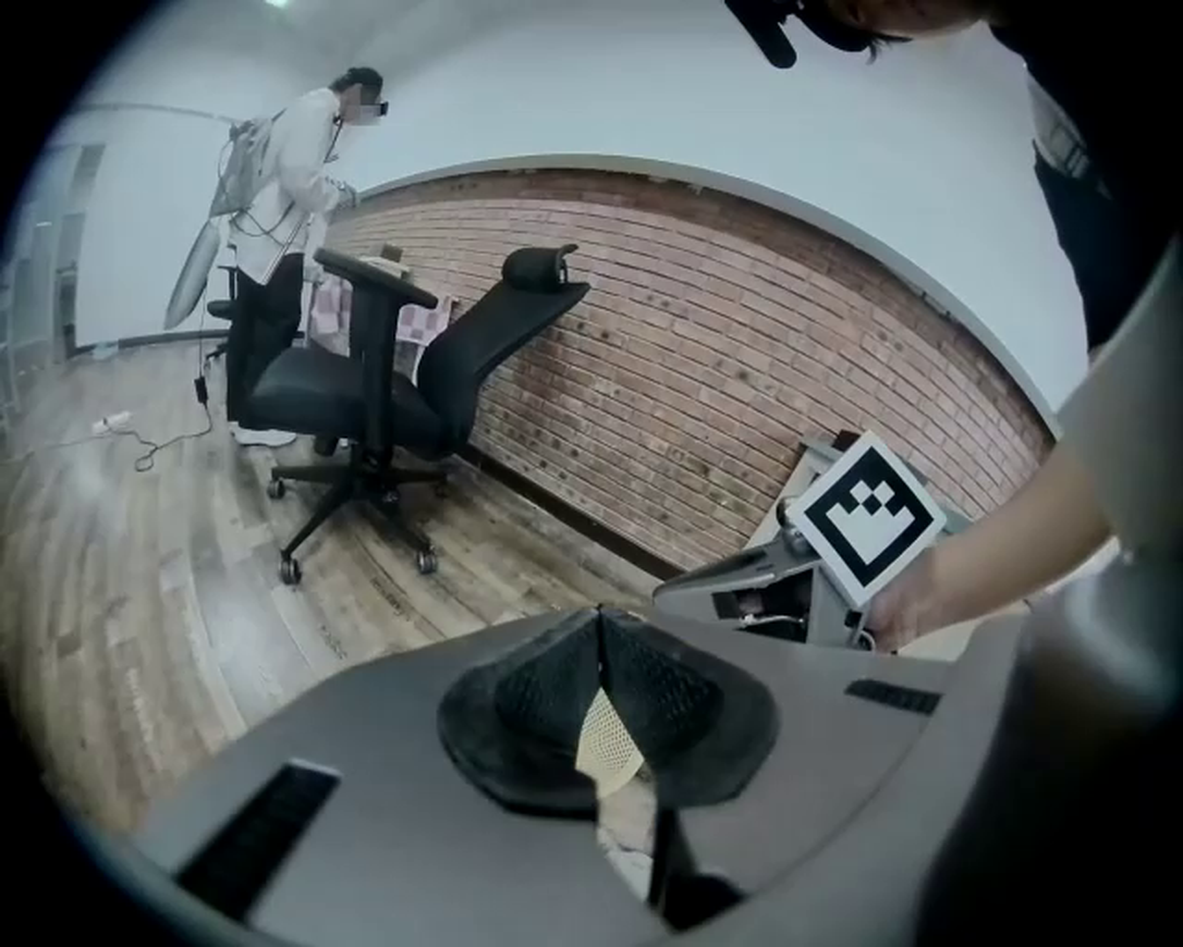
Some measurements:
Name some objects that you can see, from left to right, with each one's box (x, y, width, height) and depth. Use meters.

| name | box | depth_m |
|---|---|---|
| black office chair | [248, 244, 342, 340] | 0.486 |
| pink checkered cloth | [396, 296, 59, 85] | 1.054 |

